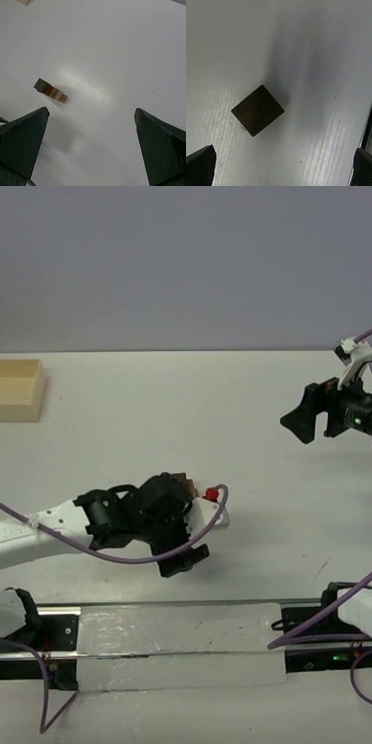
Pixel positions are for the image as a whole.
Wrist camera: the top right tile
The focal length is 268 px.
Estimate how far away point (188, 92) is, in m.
0.237
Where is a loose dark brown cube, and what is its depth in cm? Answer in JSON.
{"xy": [258, 110], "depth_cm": 22.4}
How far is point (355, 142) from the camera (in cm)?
24.9
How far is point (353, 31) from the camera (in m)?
0.230
